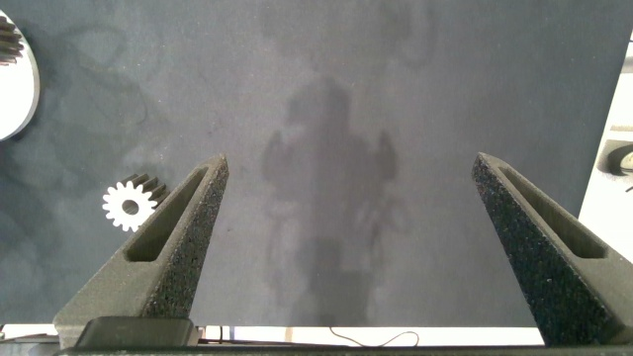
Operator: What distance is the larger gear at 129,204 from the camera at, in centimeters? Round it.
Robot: Approx. 30 centimeters
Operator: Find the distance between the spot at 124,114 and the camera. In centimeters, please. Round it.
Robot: Approx. 30 centimeters
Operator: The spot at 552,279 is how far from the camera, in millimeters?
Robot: Approx. 80 millimeters
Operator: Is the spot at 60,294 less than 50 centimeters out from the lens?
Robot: Yep
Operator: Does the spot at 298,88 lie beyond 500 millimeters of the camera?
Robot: Nope
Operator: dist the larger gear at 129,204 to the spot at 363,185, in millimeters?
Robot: Approx. 228 millimeters
